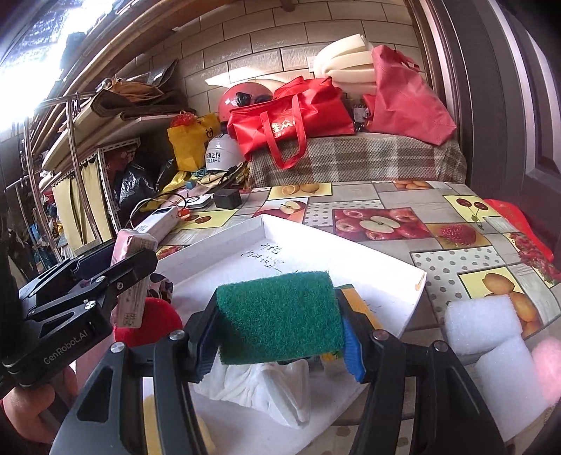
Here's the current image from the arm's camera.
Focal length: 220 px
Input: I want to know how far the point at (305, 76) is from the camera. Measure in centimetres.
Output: About 78.3 centimetres
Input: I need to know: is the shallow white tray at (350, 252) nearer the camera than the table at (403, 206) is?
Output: Yes
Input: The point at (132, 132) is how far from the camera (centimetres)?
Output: About 76.2 centimetres
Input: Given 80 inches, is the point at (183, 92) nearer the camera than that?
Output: Yes
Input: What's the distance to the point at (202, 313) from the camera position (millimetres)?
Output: About 94 millimetres
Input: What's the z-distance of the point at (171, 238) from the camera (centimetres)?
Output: About 41.7 centimetres
